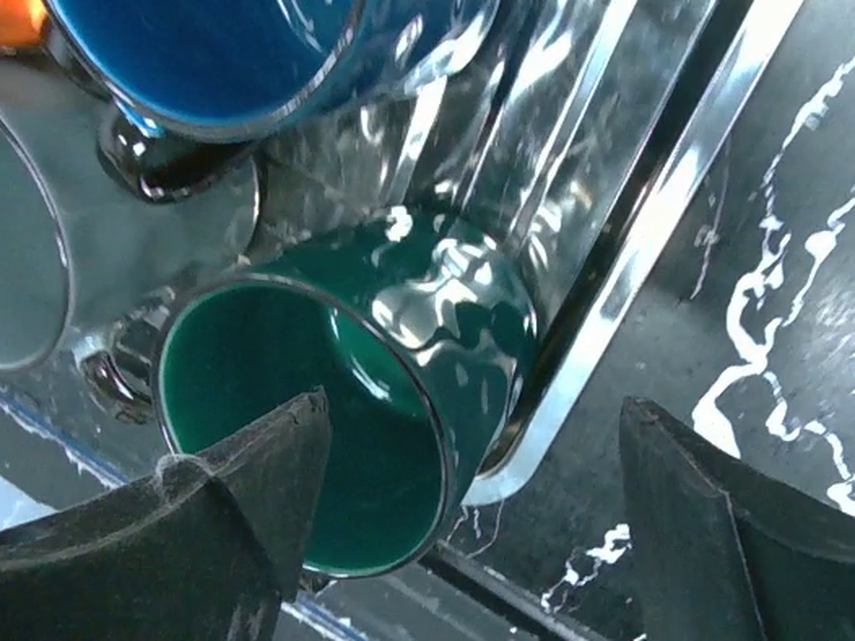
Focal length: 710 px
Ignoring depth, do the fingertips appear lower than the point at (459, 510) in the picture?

no

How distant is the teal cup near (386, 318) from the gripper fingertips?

approximately 3 cm

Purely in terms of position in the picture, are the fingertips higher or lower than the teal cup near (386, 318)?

lower

